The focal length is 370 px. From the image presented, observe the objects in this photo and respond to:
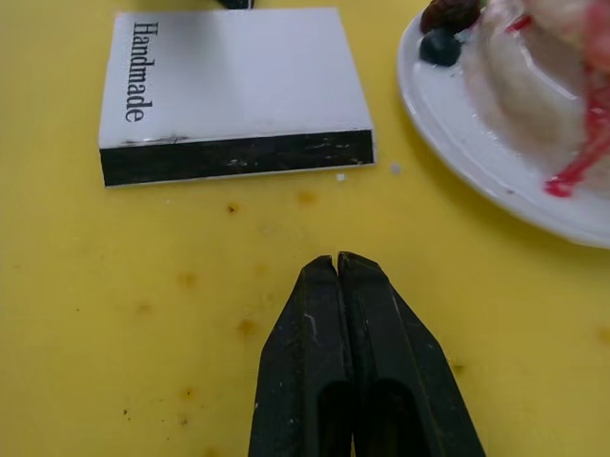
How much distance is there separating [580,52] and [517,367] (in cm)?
7.7

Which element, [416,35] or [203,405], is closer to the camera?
[203,405]

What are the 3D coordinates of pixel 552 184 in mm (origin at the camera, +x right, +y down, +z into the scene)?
(70, -13, 103)

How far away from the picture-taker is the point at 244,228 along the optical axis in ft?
0.344

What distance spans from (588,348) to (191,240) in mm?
109

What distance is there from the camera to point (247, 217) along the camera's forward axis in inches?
4.19

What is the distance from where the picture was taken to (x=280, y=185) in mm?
112

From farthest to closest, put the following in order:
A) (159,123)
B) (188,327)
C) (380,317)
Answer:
(159,123) → (188,327) → (380,317)

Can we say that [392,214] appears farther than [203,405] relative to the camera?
Yes

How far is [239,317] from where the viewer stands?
9.3 cm

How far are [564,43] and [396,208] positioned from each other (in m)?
0.058

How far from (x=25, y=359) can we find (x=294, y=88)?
10.7 centimetres

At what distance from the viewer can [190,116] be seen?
0.117m

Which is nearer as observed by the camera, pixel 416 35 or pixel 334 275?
pixel 334 275

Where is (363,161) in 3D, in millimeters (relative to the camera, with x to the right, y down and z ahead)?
(19, -22, 118)

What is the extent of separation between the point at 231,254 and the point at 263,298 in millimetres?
15

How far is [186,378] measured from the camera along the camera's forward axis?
85 millimetres

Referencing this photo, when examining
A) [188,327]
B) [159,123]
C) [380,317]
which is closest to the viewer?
[380,317]

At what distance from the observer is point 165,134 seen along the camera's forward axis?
0.370ft

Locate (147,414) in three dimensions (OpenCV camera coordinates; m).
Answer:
(-0.035, 0.041, 0.081)

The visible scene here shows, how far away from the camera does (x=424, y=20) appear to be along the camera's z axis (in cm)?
13.0

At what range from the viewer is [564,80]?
0.298 feet
